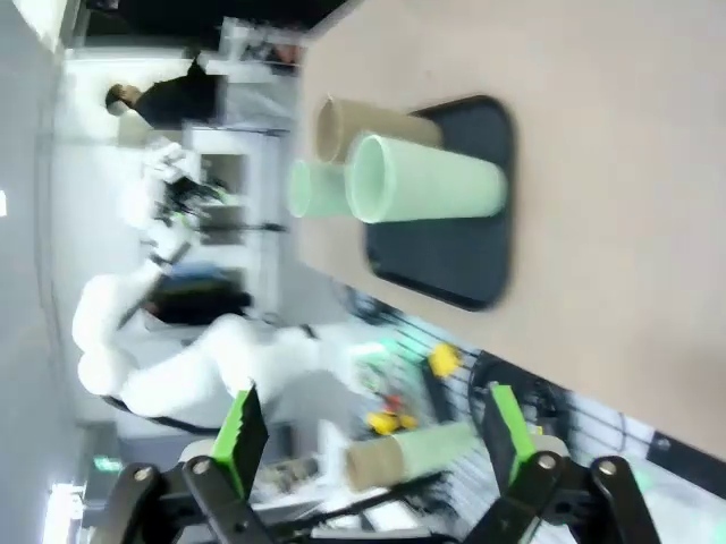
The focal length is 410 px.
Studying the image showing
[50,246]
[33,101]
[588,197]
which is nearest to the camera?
[588,197]

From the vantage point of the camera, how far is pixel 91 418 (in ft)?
11.446

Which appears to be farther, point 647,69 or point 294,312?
point 294,312

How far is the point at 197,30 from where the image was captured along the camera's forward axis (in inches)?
78.36

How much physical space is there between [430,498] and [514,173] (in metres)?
0.710

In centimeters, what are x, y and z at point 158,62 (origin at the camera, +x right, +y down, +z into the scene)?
(-214.1, -224.2, 338.3)

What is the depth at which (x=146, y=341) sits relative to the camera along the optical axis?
372.4cm

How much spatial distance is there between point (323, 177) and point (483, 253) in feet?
0.811

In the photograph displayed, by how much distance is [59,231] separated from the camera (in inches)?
125.29

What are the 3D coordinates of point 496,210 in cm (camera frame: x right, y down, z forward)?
(14.7, -8.5, 45.6)

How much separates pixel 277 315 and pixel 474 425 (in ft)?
12.453

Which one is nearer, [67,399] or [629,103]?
[629,103]

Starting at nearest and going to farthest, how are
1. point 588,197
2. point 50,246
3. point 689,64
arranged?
point 689,64, point 588,197, point 50,246

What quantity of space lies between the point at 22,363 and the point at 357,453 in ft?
10.186

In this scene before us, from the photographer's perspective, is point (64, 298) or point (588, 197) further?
point (64, 298)

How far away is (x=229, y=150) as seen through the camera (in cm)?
389.6

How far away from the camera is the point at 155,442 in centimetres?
384.9

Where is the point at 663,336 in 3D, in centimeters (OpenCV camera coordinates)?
(25.3, 4.5, 28.9)

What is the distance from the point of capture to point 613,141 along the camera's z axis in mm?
317

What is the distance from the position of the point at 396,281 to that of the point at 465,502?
0.499m

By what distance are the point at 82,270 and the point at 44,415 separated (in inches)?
57.80

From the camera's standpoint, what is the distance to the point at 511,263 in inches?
17.78

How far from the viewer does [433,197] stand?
0.398m
